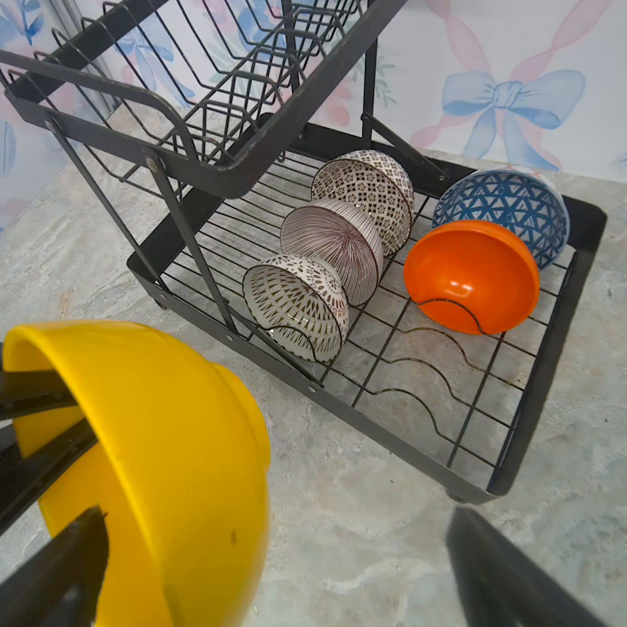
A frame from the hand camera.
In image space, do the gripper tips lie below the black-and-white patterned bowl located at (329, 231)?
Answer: Yes.
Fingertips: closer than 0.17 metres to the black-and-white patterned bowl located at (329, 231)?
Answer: No.
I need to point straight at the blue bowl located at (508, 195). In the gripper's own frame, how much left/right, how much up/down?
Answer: 0.211 metres to the right, 0.037 metres up.
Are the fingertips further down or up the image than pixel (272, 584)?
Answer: Up.
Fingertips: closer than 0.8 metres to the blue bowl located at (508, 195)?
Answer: Yes.
